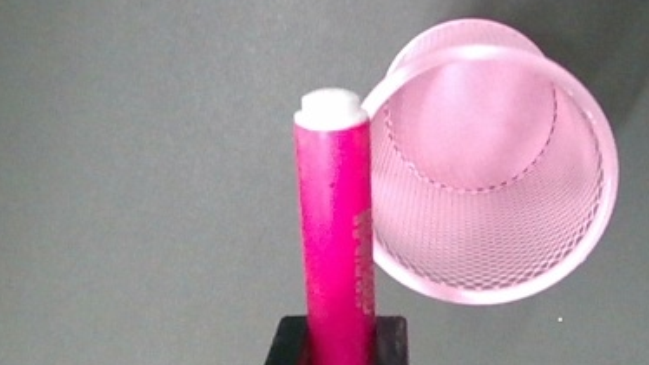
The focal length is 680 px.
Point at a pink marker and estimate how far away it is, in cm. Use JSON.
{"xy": [334, 124], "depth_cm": 13.0}
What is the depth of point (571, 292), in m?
0.328
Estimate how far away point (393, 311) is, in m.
0.340
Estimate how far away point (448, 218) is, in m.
0.271
